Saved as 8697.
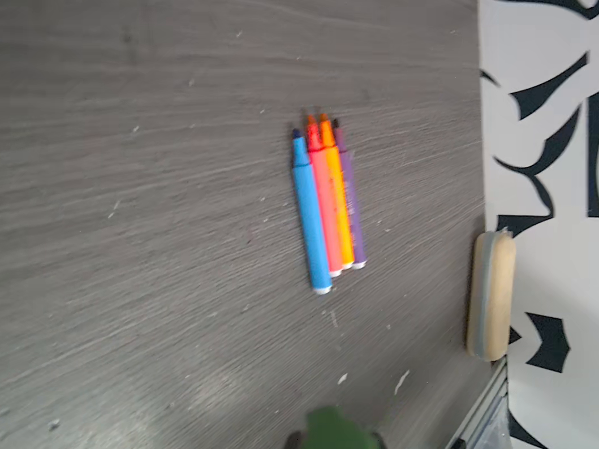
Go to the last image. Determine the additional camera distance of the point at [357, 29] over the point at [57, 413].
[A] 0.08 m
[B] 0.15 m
B
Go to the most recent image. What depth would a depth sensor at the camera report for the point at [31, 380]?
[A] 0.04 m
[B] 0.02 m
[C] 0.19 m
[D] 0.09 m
C
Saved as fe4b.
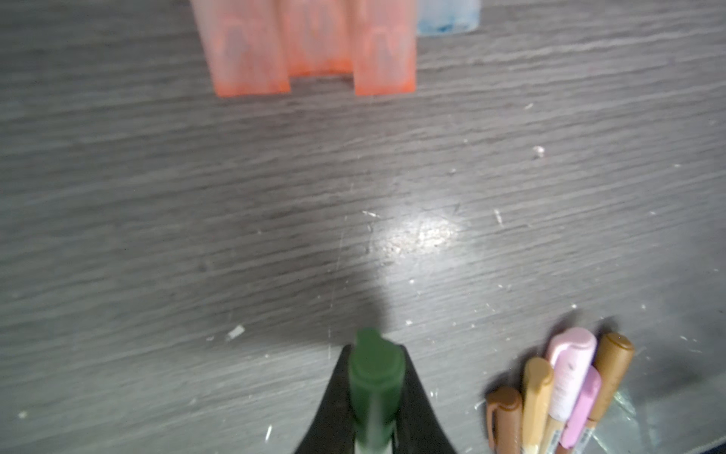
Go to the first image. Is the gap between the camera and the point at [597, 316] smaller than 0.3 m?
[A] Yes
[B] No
B
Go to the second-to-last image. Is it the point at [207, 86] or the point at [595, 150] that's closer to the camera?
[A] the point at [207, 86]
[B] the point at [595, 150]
A
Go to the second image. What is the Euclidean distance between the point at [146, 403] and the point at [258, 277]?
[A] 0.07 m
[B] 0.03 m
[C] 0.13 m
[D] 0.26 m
A
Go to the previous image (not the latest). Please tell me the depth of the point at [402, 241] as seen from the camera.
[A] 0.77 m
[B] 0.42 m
B
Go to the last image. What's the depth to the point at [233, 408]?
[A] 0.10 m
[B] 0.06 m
A
